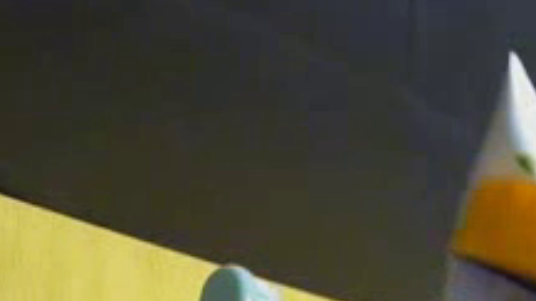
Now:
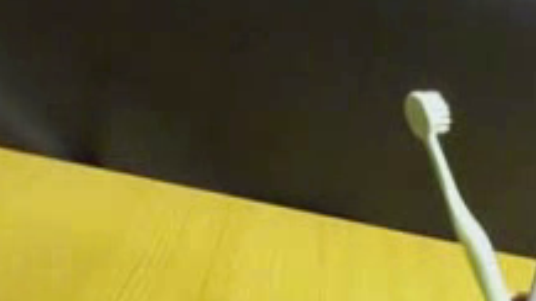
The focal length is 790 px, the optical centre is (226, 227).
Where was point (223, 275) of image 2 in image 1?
out of view
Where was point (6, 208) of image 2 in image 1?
out of view
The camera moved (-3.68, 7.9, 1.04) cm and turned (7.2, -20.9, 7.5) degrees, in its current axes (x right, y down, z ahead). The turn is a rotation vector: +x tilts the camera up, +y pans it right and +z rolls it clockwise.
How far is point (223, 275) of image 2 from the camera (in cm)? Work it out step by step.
In image 1: out of view, so can't triangulate
Estimated depth ≈ 54.2 cm
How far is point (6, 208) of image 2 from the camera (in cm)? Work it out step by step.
In image 1: out of view, so can't triangulate
Estimated depth ≈ 57.2 cm
